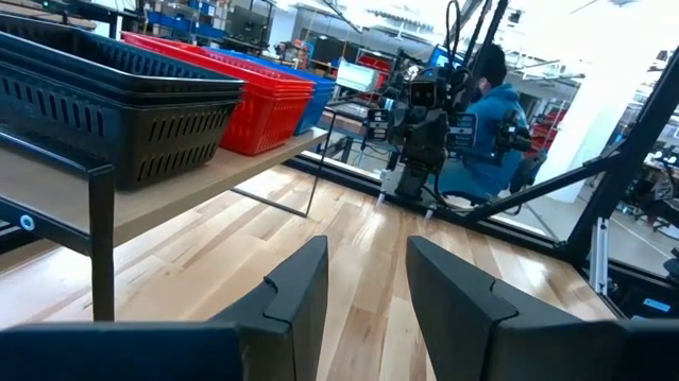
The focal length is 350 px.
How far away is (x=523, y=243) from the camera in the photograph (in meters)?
0.737

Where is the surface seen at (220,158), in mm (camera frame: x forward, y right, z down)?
(284, -98, -26)

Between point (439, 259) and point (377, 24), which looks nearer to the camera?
point (439, 259)

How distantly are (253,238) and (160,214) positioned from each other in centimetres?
28.3

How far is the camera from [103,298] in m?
0.164

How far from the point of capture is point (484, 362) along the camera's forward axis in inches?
2.45

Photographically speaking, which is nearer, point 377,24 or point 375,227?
point 375,227

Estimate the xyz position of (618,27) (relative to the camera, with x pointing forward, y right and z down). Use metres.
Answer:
(3.471, 2.854, -1.671)

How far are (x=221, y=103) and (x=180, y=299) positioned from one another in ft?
0.675

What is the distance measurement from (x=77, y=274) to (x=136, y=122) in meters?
0.244

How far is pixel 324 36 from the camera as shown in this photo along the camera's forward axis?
11.930ft

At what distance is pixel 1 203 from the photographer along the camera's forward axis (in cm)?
15.8

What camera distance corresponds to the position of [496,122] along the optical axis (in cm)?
57.8

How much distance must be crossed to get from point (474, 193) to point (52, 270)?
2.224 ft

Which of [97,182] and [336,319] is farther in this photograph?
[336,319]

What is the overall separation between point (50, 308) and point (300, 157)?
0.591 metres

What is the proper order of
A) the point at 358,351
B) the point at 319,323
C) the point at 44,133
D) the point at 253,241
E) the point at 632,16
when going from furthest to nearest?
the point at 632,16 > the point at 253,241 > the point at 358,351 > the point at 44,133 > the point at 319,323

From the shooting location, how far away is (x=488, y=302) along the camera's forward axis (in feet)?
0.211

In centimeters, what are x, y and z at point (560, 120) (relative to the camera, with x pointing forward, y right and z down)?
(384.6, 249.9, -79.3)

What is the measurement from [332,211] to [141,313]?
369 mm

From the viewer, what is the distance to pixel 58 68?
0.535 ft

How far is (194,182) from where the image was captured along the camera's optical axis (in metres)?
0.232

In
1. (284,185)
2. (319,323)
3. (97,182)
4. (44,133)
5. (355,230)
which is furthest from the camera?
(284,185)
